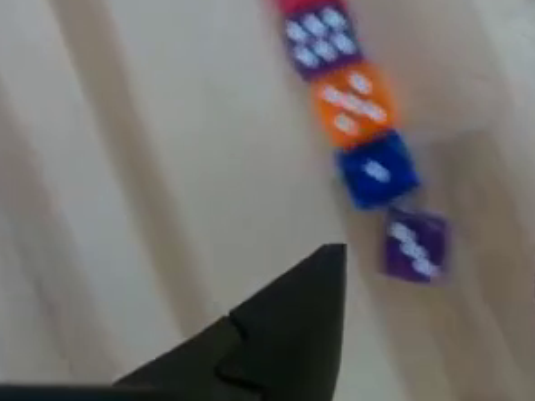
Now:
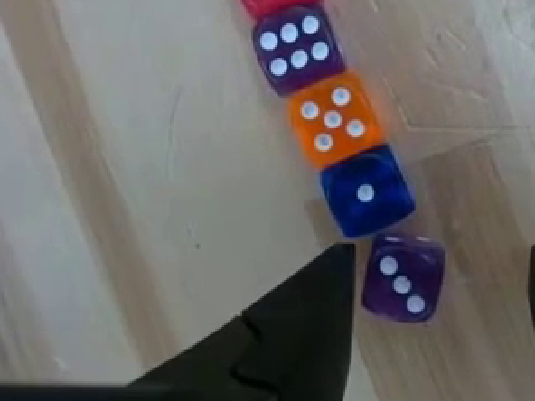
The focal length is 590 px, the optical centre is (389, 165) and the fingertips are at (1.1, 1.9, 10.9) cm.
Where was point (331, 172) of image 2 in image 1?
[350, 150]
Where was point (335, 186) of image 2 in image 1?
[353, 165]
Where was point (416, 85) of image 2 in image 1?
[427, 71]
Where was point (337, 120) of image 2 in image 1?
[355, 103]
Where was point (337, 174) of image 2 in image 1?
[355, 153]
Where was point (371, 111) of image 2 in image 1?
[387, 97]
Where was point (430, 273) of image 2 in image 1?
[437, 241]
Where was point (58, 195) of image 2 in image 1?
[104, 171]
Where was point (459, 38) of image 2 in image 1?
[466, 31]
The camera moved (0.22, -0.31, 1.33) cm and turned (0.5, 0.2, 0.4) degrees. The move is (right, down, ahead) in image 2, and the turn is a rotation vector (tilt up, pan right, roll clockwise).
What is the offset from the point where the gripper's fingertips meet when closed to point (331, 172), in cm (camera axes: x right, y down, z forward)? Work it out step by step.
Same point in image 1: (350, 150)
Lens distortion: small
Corrected for the turn = (350, 150) rotated by (-0.5, -0.2, -0.4) degrees = (348, 155)
Disparity in x = 348 - 331 = 17 px
Pixels from centre = 348 - 389 = -41 px
Depth = (focal length × move right - pixels from centre × move ahead) / disparity = (590 × 0.22 - (-41) × 1.33) / 17 = (129.8 - (-54.53)) / 17 = 184.33 / 17 = 10.8 cm
Right of the camera = (x - centre x) × depth / focal length = (331 - 389) × 10.8 / 590 = -1.1 cm
Down from the camera = (y - centre y) × depth / focal length = (172 - 165) × 10.8 / 590 = 0.1 cm
Offset = (right, down, depth) - fingertips = (-1.1, 0.1, 10.8) - (1.1, 1.9, 10.9) = (-2.2, -1.8, -0.1) cm
Between the fingers? maybe
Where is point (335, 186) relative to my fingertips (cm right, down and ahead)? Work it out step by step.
Same point in image 1: (353, 165)
Lens distortion: small
Corrected for the turn = (353, 165) rotated by (-0.5, -0.2, -0.4) degrees = (351, 170)
Disparity in x = 351 - 335 = 16 px
Pixels from centre = 351 - 389 = -38 px
Depth = (focal length × move right - pixels from centre × move ahead) / disparity = (590 × 0.22 - (-38) × 1.33) / 16 = (129.8 - (-50.54)) / 16 = 180.34 / 16 = 11.3 cm
Right of the camera = (x - centre x) × depth / focal length = (335 - 389) × 11.3 / 590 = -1.0 cm
Down from the camera = (y - centre y) × depth / focal length = (186 - 165) × 11.3 / 590 = 0.4 cm
Offset = (right, down, depth) - fingertips = (-1.0, 0.4, 11.3) - (1.1, 1.9, 10.9) = (-2.1, -1.5, 0.4) cm
Between the fingers? maybe
